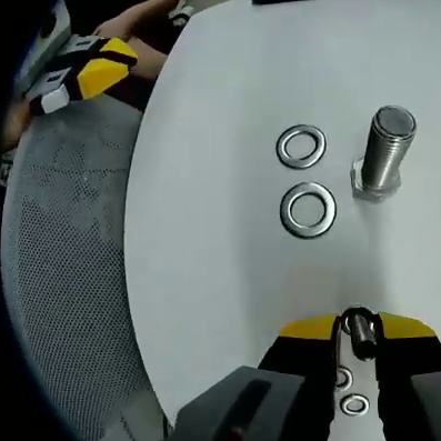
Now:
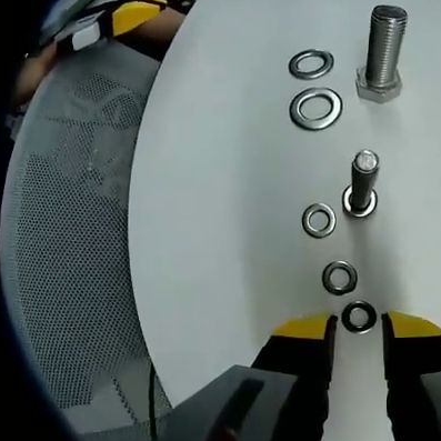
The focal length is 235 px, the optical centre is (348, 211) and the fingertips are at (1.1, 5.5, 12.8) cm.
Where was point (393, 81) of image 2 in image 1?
[392, 183]
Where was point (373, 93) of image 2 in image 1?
[370, 197]
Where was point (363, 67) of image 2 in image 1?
[360, 160]
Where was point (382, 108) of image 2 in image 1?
[378, 207]
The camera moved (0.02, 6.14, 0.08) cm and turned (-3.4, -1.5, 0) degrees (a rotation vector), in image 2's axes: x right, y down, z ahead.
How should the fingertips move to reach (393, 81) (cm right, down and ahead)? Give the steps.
In image 1: (392, 183)
Lens distortion: too large to triangulate
Estimated depth: about 13.8 cm
Right of the camera: about 3.0 cm
Down from the camera: about -8.7 cm
From the fingertips = (right, down, depth) - fingertips = (3.0, -8.7, 13.8) - (1.1, 5.5, 12.8) = (1.9, -14.2, 1.0) cm
Between the fingers? no
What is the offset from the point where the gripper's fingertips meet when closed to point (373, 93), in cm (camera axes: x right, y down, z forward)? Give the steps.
In image 1: (370, 197)
Lens distortion: too large to triangulate
Estimated depth: about 14.3 cm
Right of the camera: about 1.7 cm
Down from the camera: about -7.9 cm
From the fingertips = (right, down, depth) - fingertips = (1.7, -7.9, 14.3) - (1.1, 5.5, 12.8) = (0.6, -13.4, 1.5) cm
Between the fingers? no
